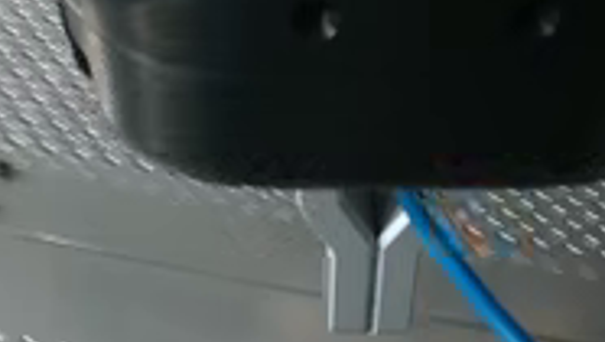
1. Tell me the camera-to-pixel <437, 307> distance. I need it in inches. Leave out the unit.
21.3
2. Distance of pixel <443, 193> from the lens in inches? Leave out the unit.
23.9
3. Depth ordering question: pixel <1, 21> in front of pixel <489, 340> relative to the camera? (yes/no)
No.
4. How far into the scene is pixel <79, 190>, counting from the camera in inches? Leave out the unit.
22.7
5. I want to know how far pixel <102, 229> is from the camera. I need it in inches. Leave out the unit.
22.0
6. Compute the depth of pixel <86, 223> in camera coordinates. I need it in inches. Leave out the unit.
22.0
